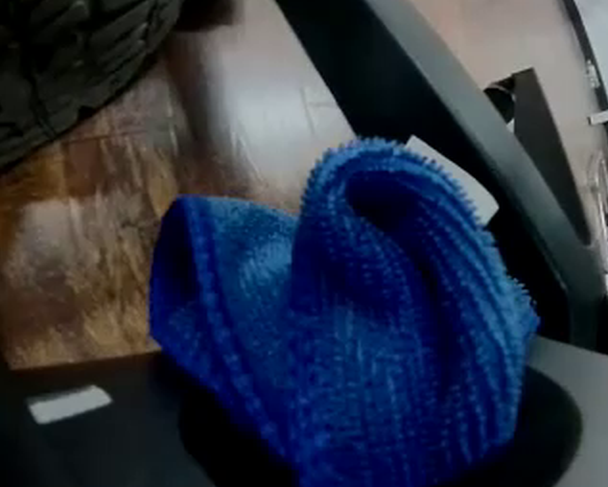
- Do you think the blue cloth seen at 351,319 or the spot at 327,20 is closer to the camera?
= blue cloth seen at 351,319
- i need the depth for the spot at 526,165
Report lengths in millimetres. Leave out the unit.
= 88
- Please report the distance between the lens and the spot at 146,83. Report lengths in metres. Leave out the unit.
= 0.163
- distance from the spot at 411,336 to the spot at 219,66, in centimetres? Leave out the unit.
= 20.8
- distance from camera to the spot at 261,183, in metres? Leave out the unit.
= 0.202
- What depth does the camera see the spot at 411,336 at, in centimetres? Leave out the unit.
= 5.1
